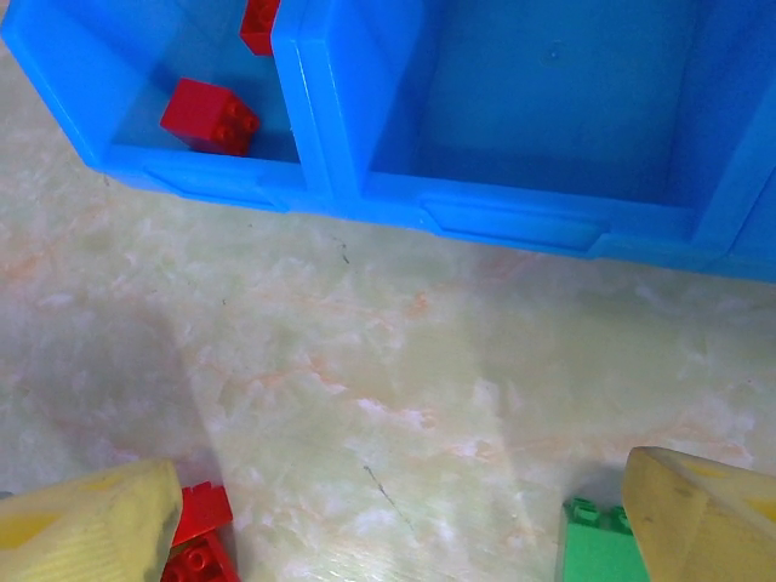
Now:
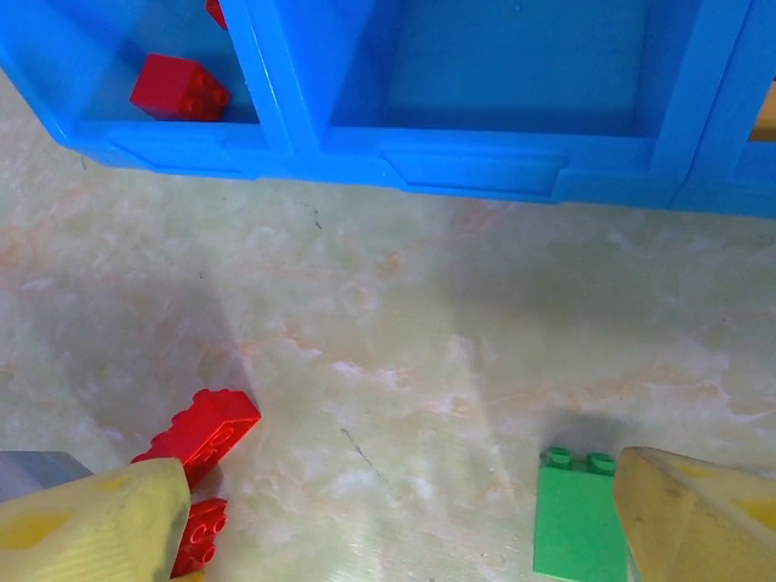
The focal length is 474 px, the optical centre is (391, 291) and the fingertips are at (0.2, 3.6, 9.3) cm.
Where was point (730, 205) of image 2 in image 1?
[765, 276]
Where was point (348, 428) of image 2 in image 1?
[371, 466]
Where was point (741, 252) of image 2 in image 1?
[767, 314]
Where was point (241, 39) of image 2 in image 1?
[290, 83]
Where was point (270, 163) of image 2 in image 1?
[306, 201]
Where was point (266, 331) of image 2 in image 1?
[290, 363]
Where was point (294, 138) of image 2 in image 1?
[334, 182]
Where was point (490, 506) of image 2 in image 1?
[512, 553]
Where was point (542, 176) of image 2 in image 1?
[580, 235]
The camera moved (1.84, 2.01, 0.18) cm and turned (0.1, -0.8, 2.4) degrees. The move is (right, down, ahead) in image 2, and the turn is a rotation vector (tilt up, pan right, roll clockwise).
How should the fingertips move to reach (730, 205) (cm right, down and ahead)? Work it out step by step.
Match in image 1: (765, 276)
Lens distortion: small
Corrected for the turn = (765, 276) rotated by (-0.1, 0.8, -2.4) degrees = (775, 261)
Disparity in y = 261 - 205 = 56 px
Pixels from centre = 261 - 291 = -30 px
Depth = (focal length · move down - pixels from centre · move ahead) / disparity = (474 · 2.01 - (-30) · 0.18) / 56 = (952.74 - (-5.4)) / 56 = 958.14 / 56 = 17.1 cm
Right of the camera ≈ 12.4 cm
Down from the camera ≈ -3.2 cm
Offset = (right, down, depth) - fingertips = (12.4, -3.2, 17.1) - (0.2, 3.6, 9.3) = (12.2, -6.8, 7.8) cm
Between the fingers? no
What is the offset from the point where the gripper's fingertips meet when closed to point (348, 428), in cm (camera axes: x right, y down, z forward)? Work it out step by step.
Match in image 1: (371, 466)
Lens distortion: small
Corrected for the turn = (371, 466) rotated by (-0.1, 0.8, -2.4) degrees = (385, 467)
Disparity in y = 467 - 428 = 39 px
Pixels from centre = 467 - 291 = 176 px
Depth = (focal length · move down - pixels from centre · move ahead) / disparity = (474 · 2.01 - 176 · 0.18) / 39 = (952.74 - 31.68) / 39 = 921.06 / 39 = 23.6 cm
Right of the camera = (x - centre x) · depth / focal length = (348 - 391) · 23.6 / 474 = -2.1 cm
Down from the camera = (y - centre y) · depth / focal length = (428 - 291) · 23.6 / 474 = 6.8 cm
Offset = (right, down, depth) - fingertips = (-2.1, 6.8, 23.6) - (0.2, 3.6, 9.3) = (-2.3, 3.2, 14.3) cm
Between the fingers? no
